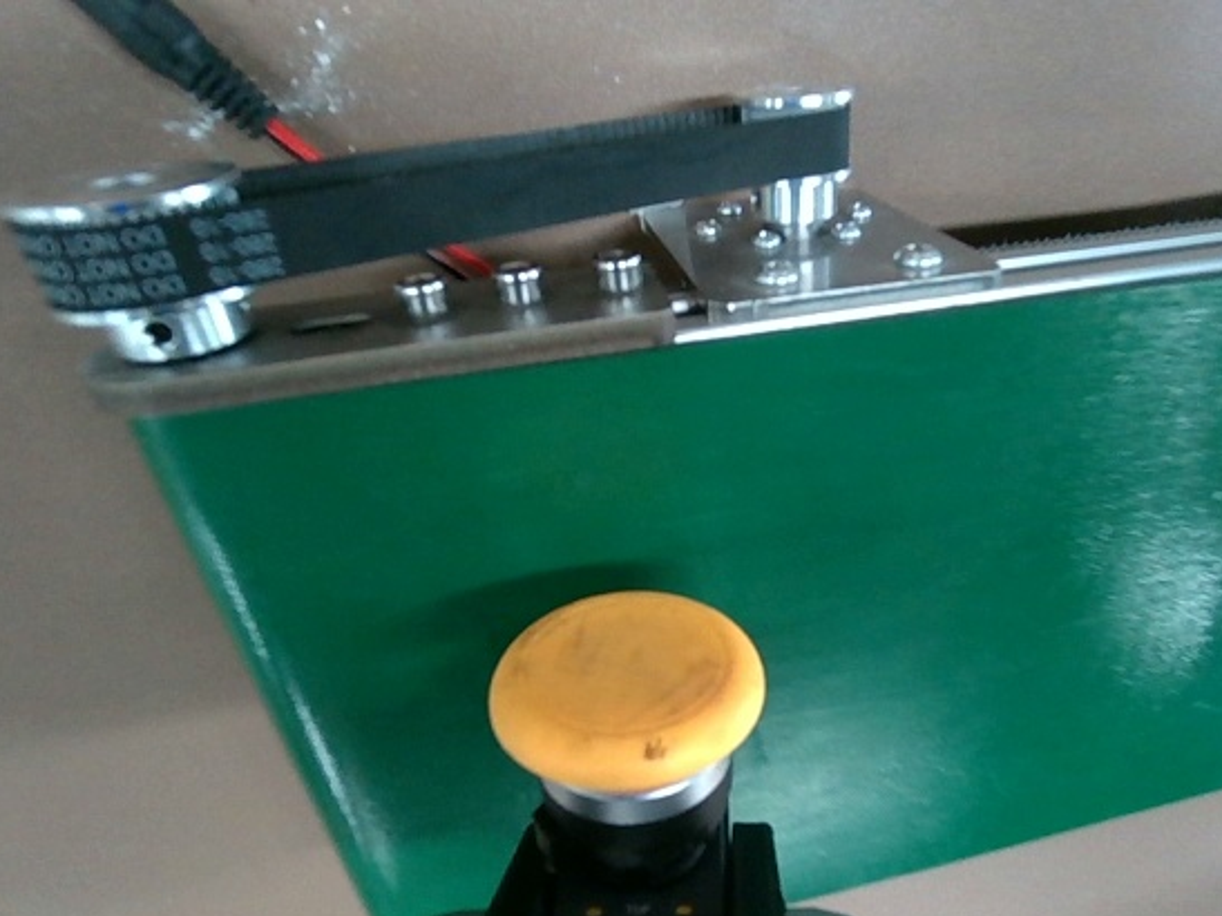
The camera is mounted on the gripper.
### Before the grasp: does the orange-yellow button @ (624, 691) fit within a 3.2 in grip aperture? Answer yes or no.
Yes

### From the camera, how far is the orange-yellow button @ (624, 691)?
123 mm

